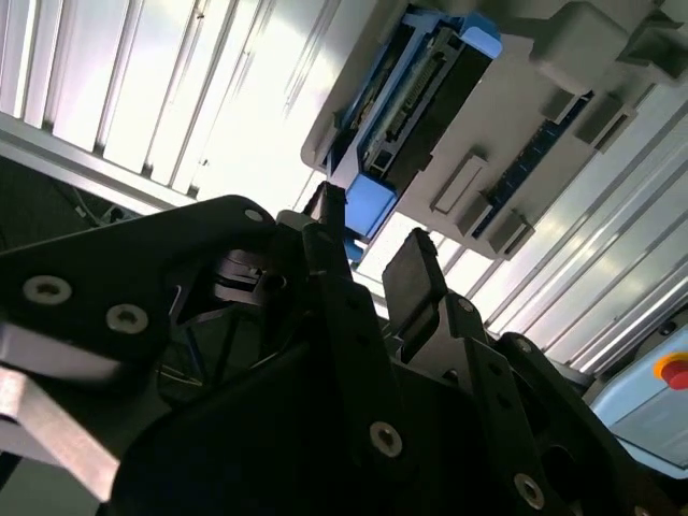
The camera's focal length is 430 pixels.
**Find the distance between pixel (x=499, y=405) and the camera.
Options: 3.6 centimetres | 5.5 centimetres | 2.3 centimetres | 8.5 centimetres**
8.5 centimetres

**Which object lies further away from the lens, pixel (x=90, y=162) or pixel (x=52, y=411)?
Options: pixel (x=52, y=411) | pixel (x=90, y=162)**
pixel (x=90, y=162)

**For this image, is pixel (x=174, y=409) less than 10 centimetres away from the camera?
Options: No | Yes**
Yes

**What depth does the camera see pixel (x=569, y=429) at?
Options: 5.8 centimetres | 9.9 centimetres | 16.7 centimetres**
9.9 centimetres

**So how far away from us is pixel (x=210, y=246) in this picture?
Options: 9.5 centimetres | 13.5 centimetres | 19.0 centimetres**
9.5 centimetres

**distance camera pixel (x=42, y=249)
Options: 10.9 centimetres | 7.3 centimetres**
7.3 centimetres

**How distant is pixel (x=499, y=405) from pixel (x=174, y=409)?
Options: 12.3 centimetres | 6.1 centimetres | 4.3 centimetres | 8.7 centimetres**
6.1 centimetres

**What's the distance between pixel (x=210, y=246) and pixel (x=42, y=249)?
Options: 3.2 centimetres | 10.4 centimetres | 4.7 centimetres | 7.0 centimetres**
3.2 centimetres

